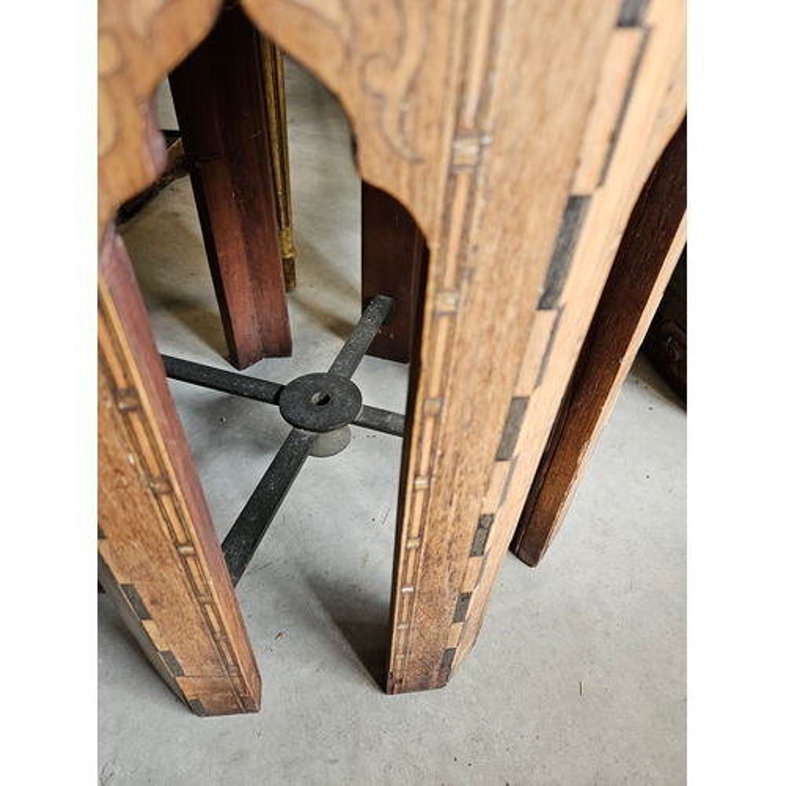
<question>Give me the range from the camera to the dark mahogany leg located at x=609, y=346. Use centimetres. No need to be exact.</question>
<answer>60 cm</answer>
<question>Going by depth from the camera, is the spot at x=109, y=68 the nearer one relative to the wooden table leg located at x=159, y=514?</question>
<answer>yes</answer>
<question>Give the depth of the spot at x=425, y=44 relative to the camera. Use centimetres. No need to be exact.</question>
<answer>35 cm</answer>
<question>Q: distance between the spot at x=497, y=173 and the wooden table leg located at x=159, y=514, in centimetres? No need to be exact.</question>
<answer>26 cm</answer>
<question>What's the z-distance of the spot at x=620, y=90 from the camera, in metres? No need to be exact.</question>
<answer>0.36 m</answer>
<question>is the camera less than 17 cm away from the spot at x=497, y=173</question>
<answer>no</answer>
